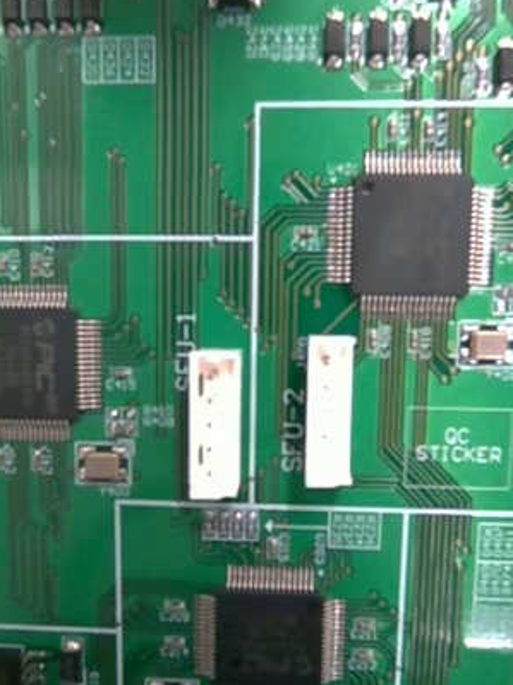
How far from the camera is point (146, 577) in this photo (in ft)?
0.195

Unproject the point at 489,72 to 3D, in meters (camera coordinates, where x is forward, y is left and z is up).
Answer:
(0.057, -0.019, 0.021)

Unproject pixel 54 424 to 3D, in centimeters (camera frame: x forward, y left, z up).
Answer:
(5.9, 1.8, -0.7)

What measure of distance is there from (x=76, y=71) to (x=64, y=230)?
13mm

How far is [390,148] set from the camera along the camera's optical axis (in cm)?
5.7

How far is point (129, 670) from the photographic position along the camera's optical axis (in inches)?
2.36

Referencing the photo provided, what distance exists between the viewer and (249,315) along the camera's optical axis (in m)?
0.058

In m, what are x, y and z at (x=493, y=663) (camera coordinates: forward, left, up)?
(0.058, -0.021, -0.029)

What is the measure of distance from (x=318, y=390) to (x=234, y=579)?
0.019 m

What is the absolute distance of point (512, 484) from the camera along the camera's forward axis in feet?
0.189

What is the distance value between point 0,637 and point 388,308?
4.7 centimetres

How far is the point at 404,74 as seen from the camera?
0.057 meters

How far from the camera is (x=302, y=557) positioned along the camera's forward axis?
0.193ft

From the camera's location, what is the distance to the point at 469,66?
0.057m

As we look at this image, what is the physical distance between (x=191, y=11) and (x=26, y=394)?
35mm

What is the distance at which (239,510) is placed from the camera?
2.32 inches
